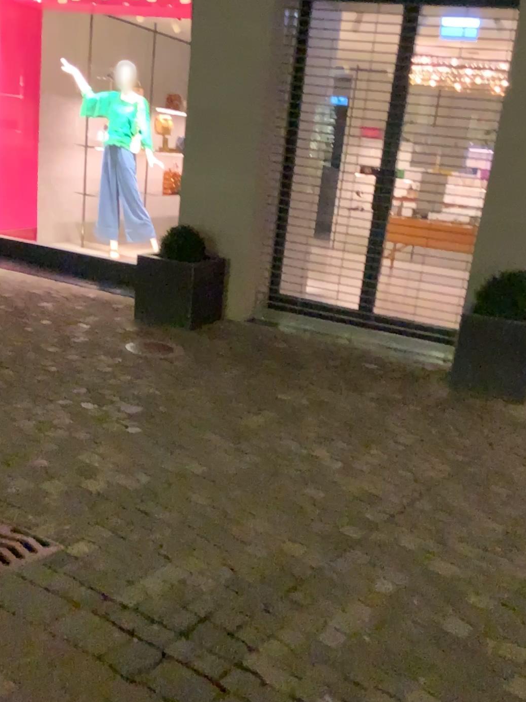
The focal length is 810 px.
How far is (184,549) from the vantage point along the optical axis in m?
2.87

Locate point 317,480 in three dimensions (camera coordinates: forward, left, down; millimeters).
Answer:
(3571, -246, 577)

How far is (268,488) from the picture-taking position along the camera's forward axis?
11.3 ft

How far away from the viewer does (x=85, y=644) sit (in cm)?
225

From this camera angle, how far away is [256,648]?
2.32 m

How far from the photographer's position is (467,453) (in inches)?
161

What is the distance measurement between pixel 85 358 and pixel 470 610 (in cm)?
301

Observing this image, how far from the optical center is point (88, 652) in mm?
2218

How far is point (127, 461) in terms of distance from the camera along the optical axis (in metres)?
3.57

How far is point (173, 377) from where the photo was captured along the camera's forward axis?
473 cm

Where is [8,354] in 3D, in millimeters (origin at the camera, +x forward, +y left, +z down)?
(4860, 1519, 22)

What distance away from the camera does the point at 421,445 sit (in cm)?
412

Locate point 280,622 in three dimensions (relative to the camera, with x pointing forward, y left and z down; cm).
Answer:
(247, -5, 84)
